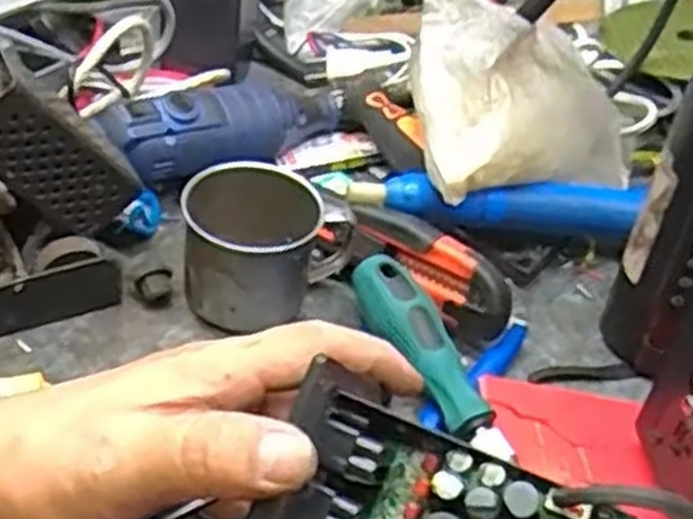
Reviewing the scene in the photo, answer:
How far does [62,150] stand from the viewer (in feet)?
1.36

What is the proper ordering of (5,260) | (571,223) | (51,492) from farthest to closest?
(571,223)
(5,260)
(51,492)

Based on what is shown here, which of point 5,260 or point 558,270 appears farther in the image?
point 558,270

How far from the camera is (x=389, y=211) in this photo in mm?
493

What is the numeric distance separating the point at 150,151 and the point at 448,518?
28.5 centimetres

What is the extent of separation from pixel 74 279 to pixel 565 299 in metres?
0.27

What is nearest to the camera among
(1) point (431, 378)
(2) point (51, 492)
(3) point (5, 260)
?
(2) point (51, 492)

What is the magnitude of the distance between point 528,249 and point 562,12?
0.563 feet

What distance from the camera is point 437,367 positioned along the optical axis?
43.5 centimetres

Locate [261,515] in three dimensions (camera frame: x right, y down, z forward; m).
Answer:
(-0.026, 0.078, 0.284)

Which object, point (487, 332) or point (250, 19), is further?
point (250, 19)

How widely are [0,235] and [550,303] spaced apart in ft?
0.99

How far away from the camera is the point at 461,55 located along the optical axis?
1.612 ft

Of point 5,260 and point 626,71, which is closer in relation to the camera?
point 5,260

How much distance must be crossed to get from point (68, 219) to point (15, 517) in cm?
18.5

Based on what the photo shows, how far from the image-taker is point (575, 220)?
1.743 feet

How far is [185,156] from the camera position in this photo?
0.52 m

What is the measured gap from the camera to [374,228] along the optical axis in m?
0.49

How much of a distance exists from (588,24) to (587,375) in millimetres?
249

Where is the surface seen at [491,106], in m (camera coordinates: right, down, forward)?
(0.074, -0.079, 0.491)

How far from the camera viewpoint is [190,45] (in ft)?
2.13

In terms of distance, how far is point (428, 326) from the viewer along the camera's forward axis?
44.2cm

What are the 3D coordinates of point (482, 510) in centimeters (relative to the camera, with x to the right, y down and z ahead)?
(4.1, 7.7, 29.4)
